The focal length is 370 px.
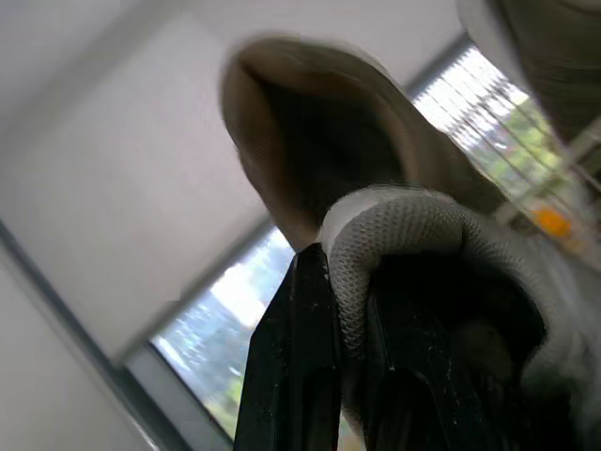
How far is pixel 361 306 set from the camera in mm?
72

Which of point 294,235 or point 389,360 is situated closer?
point 389,360

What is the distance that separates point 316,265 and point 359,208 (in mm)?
15

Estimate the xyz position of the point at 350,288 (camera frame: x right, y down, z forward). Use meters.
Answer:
(0.009, 0.012, 0.072)

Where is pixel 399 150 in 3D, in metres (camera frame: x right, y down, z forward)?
(0.027, -0.020, 0.103)

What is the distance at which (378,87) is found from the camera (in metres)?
0.10

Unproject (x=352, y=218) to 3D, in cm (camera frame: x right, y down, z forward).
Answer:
(0.9, -0.1, 7.0)

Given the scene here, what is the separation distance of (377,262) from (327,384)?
0.079ft

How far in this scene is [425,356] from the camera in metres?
0.06

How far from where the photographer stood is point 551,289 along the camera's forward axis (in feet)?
0.23

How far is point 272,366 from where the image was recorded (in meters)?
0.06

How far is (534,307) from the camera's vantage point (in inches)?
2.71

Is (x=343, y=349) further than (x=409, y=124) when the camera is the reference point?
No

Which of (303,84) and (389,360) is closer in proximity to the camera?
(389,360)

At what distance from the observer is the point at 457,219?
0.07 m

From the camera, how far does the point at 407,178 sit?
101 millimetres

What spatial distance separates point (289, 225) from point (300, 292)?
0.05 m

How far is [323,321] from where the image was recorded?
67mm

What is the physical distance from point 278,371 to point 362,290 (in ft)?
0.07
